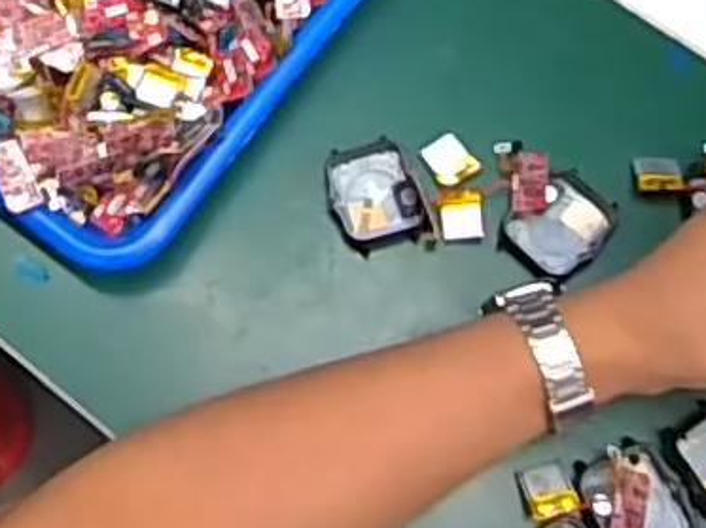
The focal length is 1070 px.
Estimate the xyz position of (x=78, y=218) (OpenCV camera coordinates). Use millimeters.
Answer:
(-117, -19, 450)

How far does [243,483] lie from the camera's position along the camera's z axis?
0.379 m

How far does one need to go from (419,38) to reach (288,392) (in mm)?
177

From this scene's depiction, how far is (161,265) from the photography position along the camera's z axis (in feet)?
1.532

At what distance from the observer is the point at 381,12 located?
0.479 meters

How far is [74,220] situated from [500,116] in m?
0.194

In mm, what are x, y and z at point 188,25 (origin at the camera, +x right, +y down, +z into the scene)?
(-74, -107, 471)

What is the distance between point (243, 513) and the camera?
14.85 inches

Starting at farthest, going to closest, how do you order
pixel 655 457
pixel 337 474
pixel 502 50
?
pixel 502 50, pixel 655 457, pixel 337 474

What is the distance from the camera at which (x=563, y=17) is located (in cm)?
49.2

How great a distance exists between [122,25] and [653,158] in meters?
0.241

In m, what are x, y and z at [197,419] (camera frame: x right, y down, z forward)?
(-0.058, 0.058, 0.401)

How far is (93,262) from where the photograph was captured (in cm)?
44.8

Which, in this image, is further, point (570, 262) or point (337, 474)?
point (570, 262)

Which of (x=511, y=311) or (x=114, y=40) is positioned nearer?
(x=511, y=311)

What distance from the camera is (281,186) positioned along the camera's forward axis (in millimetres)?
473

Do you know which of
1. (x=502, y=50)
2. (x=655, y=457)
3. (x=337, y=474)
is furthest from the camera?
(x=502, y=50)

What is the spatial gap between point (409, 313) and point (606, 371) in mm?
90

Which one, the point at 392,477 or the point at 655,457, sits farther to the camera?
the point at 655,457

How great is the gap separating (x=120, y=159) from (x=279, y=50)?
0.275ft

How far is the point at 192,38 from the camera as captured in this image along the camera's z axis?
47.2 centimetres

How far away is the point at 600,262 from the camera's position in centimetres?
46.4

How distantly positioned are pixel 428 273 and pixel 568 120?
0.095 metres
